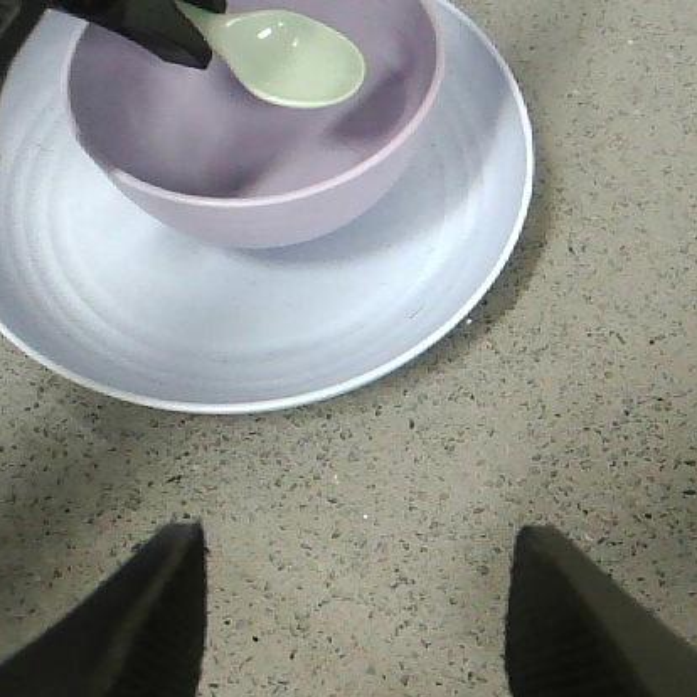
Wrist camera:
Q1. Which half of the photo would you search to find the plate located at (148, 315), left or right?
A1. left

Q2. Suppose the planner flips the frame vertically. Which side, left or right, holds the plate located at (148, 315)?
A2. left

